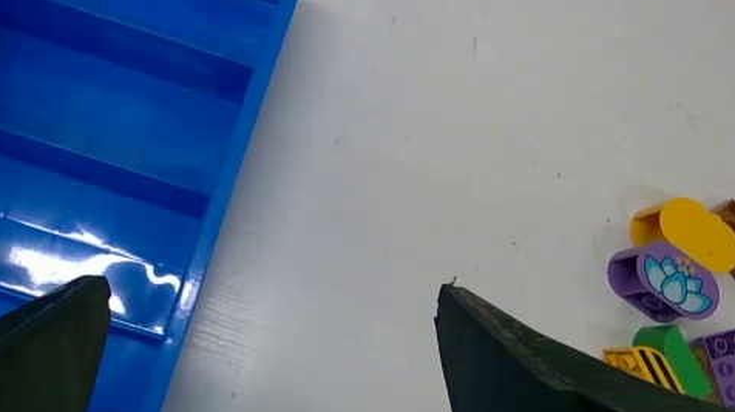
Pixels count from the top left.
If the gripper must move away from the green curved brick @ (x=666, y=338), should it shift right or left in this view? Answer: left
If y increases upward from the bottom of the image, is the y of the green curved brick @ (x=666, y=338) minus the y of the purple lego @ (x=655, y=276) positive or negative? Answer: negative
